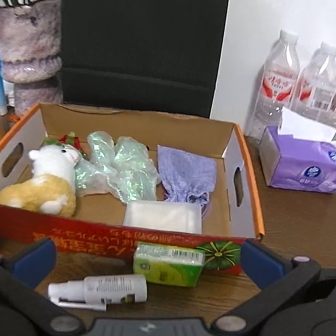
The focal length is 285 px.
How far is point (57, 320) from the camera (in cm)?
5.7
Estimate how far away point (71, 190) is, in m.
0.323
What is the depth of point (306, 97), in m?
0.422
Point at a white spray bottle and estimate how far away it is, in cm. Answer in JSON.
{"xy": [98, 291], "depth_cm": 24.8}
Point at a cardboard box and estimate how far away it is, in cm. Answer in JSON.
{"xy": [110, 238], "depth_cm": 27.0}
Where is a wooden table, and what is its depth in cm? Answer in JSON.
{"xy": [319, 222], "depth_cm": 36.1}
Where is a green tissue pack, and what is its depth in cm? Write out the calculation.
Pixel: (167, 263)
Edges: (132, 261), (202, 269)
Size in pixels = √((202 − 132)² + (269 − 261)²) = 70 px
Actual size ≈ 6.6 cm
Depth = focal length × actual size ÷ size in pixels = 285 × 6.6 ÷ 70 = 26.9 cm
